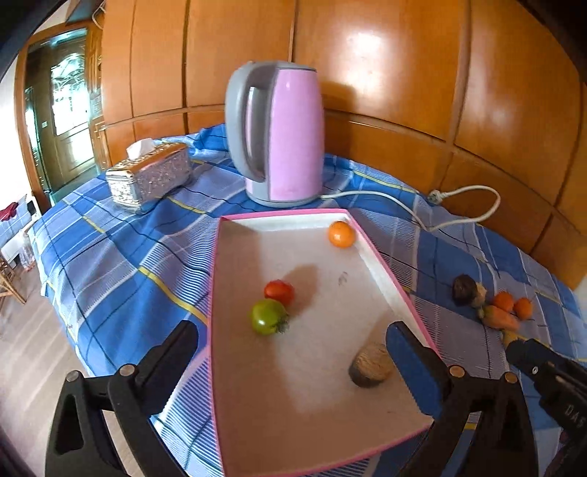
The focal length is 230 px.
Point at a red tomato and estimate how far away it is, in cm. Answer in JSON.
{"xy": [280, 290], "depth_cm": 21.3}
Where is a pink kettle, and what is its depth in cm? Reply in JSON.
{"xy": [274, 113], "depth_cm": 27.0}
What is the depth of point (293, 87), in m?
0.253
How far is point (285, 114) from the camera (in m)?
0.274
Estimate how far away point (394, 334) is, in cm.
9.6
